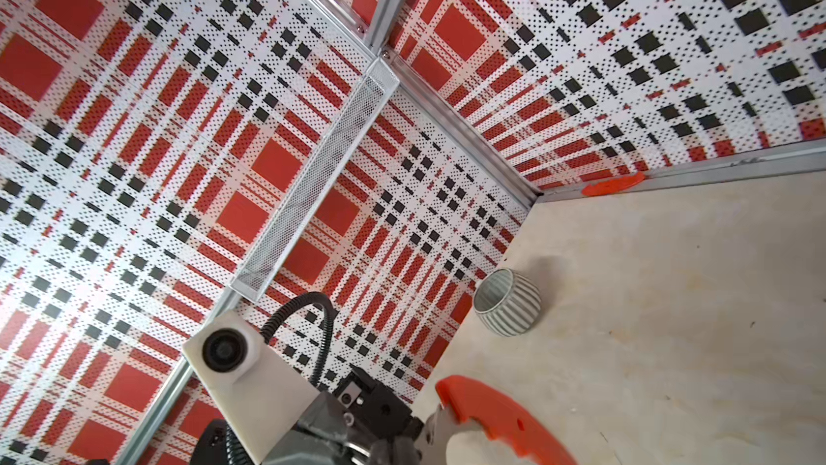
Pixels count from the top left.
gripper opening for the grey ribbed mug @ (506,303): 0.108 m
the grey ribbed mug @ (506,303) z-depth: 0.505 m
